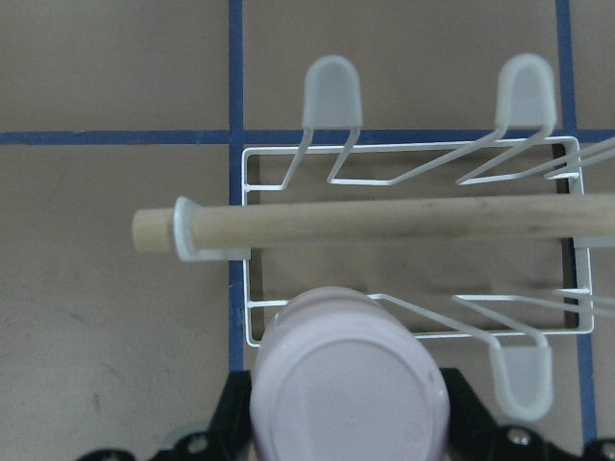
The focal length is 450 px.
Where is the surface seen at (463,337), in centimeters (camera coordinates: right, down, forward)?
(10.4, 7.2, 30.2)

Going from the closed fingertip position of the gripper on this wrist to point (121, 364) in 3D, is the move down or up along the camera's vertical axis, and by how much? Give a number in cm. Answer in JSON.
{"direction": "down", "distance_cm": 3.3}

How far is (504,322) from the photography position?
30.2cm

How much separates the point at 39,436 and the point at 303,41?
12.80 inches

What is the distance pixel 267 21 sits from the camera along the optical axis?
318mm

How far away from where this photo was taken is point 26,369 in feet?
0.987

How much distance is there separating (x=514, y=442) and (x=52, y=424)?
30.4 cm

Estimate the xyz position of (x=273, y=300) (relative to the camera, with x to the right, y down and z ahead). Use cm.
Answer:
(-2.5, 4.7, 30.3)

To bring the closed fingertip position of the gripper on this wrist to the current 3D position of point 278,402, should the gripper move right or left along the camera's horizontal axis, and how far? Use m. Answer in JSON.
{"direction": "left", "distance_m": 0.021}

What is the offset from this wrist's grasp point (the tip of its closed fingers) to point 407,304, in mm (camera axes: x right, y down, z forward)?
(55, -7, 143)

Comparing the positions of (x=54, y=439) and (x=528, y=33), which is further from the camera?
(x=528, y=33)

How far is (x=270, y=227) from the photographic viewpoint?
0.432ft

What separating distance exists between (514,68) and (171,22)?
10.06 inches

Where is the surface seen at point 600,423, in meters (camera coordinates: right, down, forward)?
(0.195, 0.129, 0.298)

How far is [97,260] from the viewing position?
1.004ft

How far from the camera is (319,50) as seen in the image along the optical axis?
317mm

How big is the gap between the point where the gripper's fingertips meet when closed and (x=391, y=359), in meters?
0.037

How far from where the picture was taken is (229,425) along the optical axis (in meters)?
0.121

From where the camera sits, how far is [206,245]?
0.435 feet

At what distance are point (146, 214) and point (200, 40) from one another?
22.6 cm

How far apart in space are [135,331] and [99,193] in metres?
0.098

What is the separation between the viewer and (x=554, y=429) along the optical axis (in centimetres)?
29.8

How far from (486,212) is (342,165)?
0.184 m
